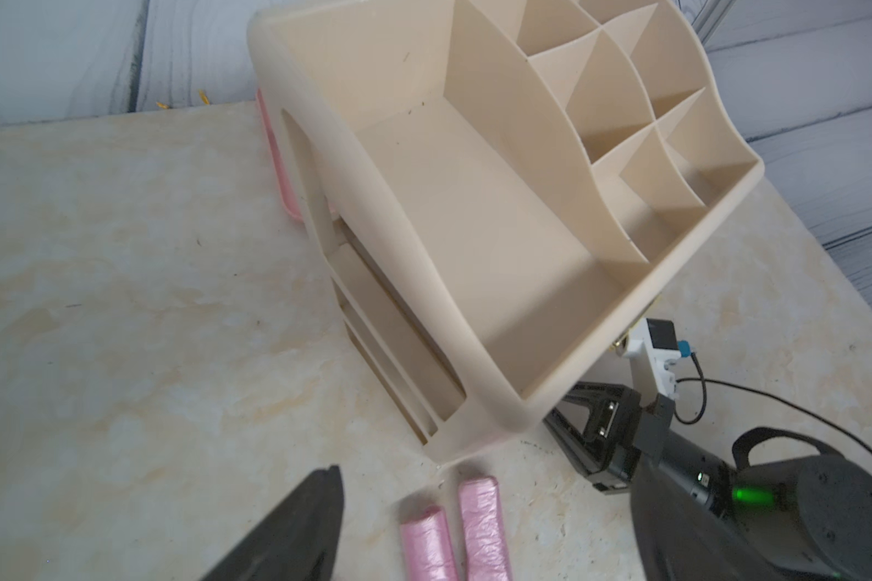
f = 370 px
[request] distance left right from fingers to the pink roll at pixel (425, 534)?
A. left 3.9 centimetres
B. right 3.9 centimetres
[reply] A.
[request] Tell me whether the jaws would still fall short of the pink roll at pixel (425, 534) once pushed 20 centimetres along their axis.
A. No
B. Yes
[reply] A.
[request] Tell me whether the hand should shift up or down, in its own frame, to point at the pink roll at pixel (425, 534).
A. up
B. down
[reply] B.
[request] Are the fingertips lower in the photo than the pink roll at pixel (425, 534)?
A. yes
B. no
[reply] B.
